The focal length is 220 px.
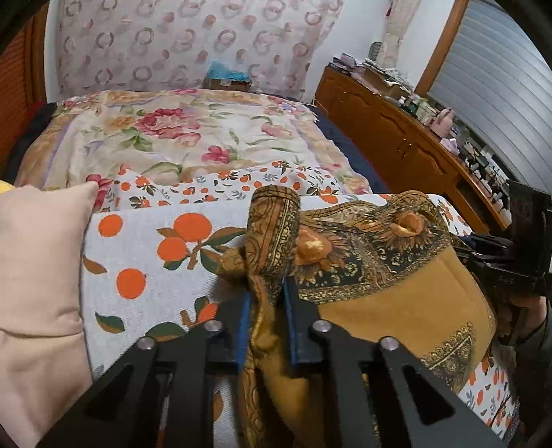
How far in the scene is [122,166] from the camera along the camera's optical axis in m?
0.500

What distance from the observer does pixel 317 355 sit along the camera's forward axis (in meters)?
0.068

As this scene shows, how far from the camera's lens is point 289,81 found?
167.9cm

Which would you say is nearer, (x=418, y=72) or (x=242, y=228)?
(x=242, y=228)

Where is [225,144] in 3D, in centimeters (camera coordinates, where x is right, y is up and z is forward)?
(-17.1, 27.3, 71.0)

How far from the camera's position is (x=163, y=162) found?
0.549 metres

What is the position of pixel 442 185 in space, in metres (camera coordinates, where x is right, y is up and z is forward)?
(0.966, 0.224, 1.009)

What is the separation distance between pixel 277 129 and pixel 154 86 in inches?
47.94

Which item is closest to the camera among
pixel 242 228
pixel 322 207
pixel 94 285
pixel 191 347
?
pixel 191 347

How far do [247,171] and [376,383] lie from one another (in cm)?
57.9

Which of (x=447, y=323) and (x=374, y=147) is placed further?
(x=374, y=147)

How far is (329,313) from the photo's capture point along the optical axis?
0.120 m

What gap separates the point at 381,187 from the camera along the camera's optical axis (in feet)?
2.743

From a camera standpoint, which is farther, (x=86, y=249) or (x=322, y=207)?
(x=322, y=207)

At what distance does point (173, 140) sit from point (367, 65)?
1.538 m

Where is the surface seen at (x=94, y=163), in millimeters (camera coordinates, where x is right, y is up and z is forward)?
(-541, 184, 479)

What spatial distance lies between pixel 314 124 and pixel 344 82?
0.921 meters

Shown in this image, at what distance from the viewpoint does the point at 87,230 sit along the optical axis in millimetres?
116

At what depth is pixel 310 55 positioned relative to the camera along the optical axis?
1506mm

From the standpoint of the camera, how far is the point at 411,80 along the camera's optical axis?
1.321m

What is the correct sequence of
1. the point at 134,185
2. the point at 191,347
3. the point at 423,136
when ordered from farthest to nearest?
the point at 423,136, the point at 134,185, the point at 191,347

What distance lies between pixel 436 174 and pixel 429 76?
98.6 cm

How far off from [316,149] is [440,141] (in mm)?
930
